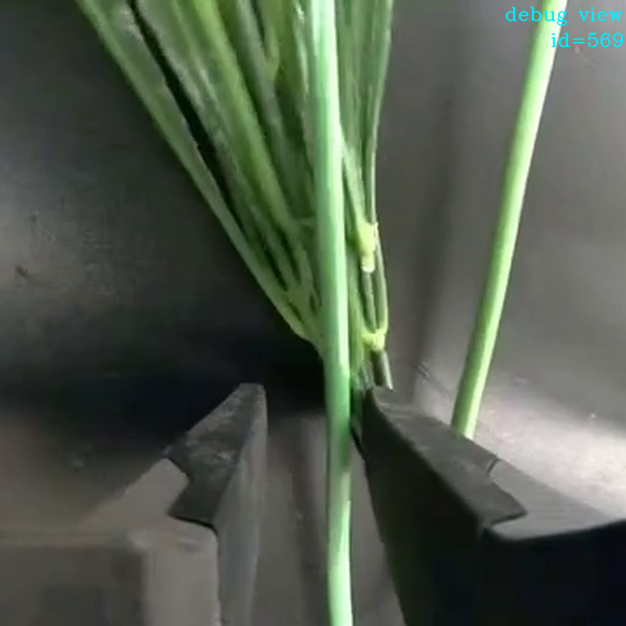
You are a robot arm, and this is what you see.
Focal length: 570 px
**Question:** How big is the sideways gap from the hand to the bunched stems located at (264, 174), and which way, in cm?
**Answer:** left: 1.1

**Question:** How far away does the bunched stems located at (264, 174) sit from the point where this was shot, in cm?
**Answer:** 8.9

